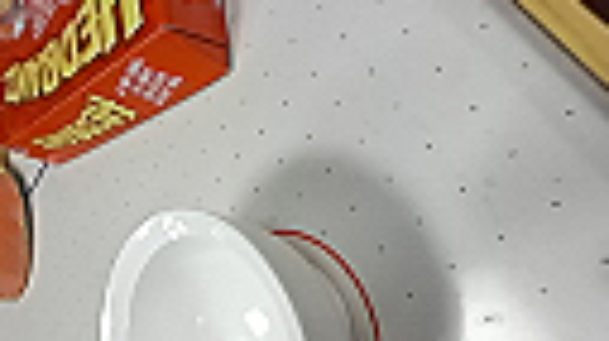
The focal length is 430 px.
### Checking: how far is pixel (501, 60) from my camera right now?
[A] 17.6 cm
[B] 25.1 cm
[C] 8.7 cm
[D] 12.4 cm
A

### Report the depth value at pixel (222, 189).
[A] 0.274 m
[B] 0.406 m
A

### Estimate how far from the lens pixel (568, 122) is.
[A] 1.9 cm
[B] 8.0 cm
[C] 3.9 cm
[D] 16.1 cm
D

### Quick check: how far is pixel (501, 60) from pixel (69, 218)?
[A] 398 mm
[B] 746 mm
A

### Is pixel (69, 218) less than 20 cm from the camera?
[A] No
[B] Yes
A

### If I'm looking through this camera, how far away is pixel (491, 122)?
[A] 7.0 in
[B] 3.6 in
A

